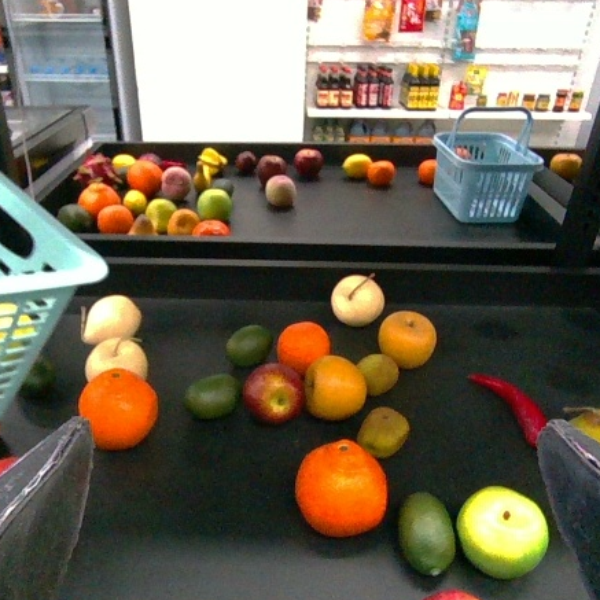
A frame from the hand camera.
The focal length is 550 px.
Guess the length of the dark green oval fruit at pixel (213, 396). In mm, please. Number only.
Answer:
76
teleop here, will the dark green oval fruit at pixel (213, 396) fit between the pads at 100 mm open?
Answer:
yep
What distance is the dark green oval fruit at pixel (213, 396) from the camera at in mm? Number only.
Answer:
709
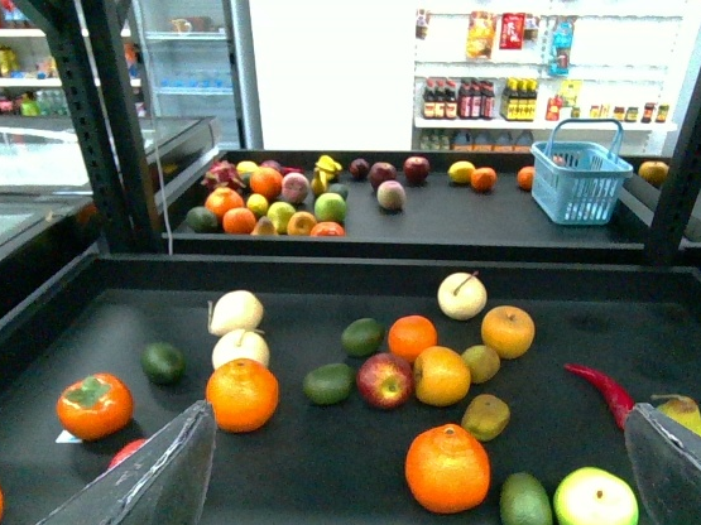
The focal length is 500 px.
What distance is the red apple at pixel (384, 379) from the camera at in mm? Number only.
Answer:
688
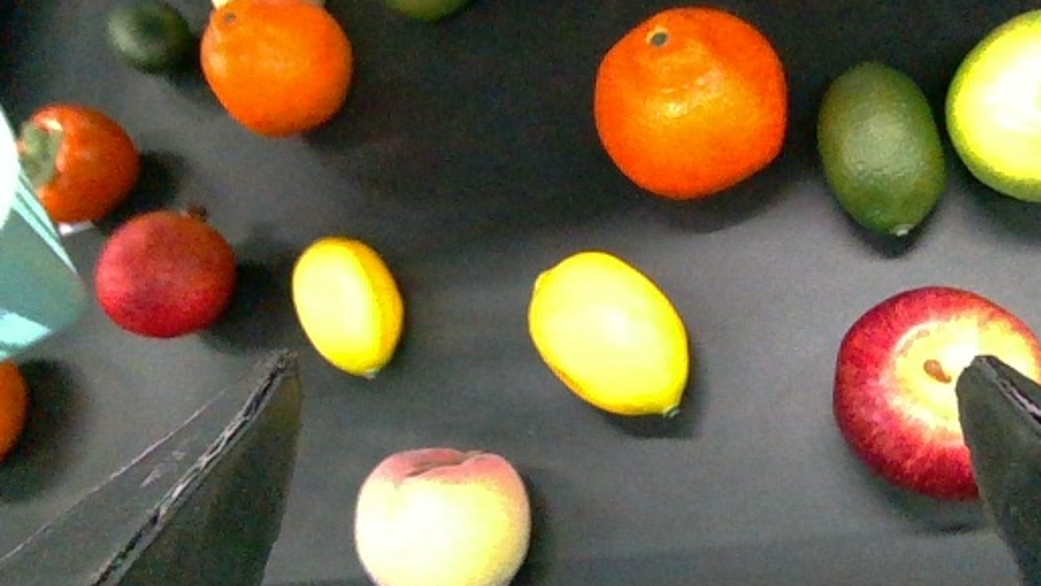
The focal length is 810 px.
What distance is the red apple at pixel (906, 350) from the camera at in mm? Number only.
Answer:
314
